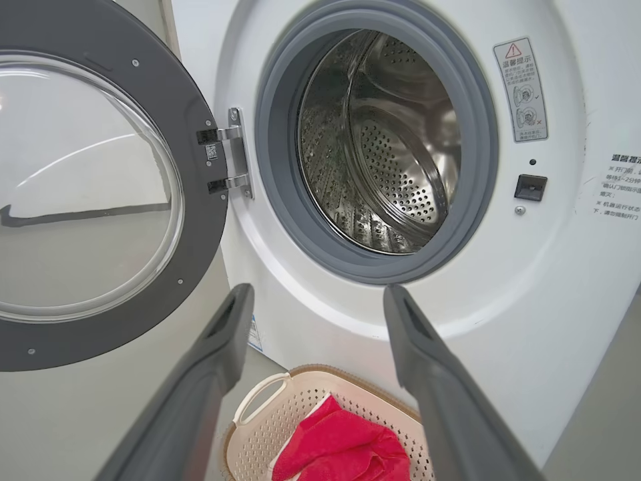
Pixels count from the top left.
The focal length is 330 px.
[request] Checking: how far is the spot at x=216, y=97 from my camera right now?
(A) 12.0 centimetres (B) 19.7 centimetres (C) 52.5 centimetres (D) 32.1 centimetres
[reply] C
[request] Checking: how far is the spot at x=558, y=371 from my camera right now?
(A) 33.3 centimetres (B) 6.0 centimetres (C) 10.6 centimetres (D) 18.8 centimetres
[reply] A
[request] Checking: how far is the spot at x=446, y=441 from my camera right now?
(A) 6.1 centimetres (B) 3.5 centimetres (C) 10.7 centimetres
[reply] A
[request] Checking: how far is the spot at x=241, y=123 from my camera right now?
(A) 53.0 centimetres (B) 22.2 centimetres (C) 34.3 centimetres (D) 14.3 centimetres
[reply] A
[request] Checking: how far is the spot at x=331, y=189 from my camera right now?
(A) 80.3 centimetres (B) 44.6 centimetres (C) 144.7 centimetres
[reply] A
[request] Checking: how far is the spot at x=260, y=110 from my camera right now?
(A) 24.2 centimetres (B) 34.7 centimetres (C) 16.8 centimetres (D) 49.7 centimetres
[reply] D
